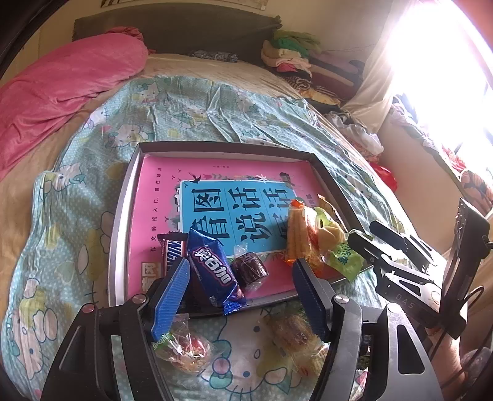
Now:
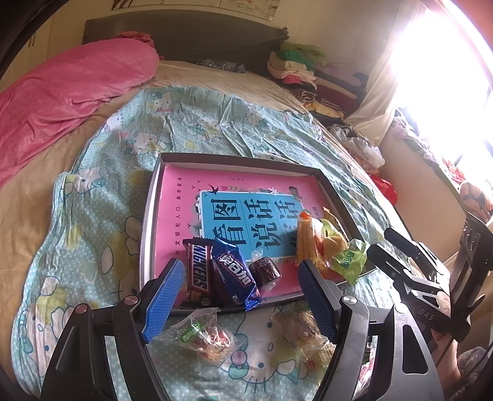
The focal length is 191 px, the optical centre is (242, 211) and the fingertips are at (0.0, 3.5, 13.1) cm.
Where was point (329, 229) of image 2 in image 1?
[325, 218]
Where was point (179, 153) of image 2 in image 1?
[159, 142]
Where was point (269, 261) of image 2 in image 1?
[254, 257]
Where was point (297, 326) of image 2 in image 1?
[287, 332]
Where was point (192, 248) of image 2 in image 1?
[166, 244]
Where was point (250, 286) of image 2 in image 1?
[230, 285]
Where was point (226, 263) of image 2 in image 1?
[202, 258]
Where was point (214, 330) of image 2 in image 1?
[186, 339]
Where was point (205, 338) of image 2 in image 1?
[174, 348]
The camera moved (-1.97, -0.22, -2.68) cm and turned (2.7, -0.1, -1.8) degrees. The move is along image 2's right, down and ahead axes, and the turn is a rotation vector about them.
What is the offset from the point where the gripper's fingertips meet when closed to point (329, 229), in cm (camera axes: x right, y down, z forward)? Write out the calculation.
In image 1: (325, 218)
Lens distortion: small
Corrected for the turn = (325, 218) rotated by (-2.7, 0.1, 1.8) degrees = (325, 230)
Shift in x = 325 - 329 = -4 px, too small to triangulate
Estimated depth ~ 23.4 cm
Right of the camera ~ 11.6 cm
Down from the camera ~ 2.3 cm
Offset = (right, down, depth) - fingertips = (11.6, 2.3, 23.4) - (0.0, 3.5, 13.1) = (11.6, -1.2, 10.3) cm
Would the fingertips close on that exact spot? no
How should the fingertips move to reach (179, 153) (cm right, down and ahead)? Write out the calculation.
In image 1: (159, 142)
Lens distortion: too large to triangulate
Estimated depth ~ 27.5 cm
Right of the camera ~ -9.8 cm
Down from the camera ~ -9.0 cm
Offset = (right, down, depth) - fingertips = (-9.8, -9.0, 27.5) - (0.0, 3.5, 13.1) = (-9.8, -12.5, 14.4) cm
Would the fingertips close on that exact spot? no
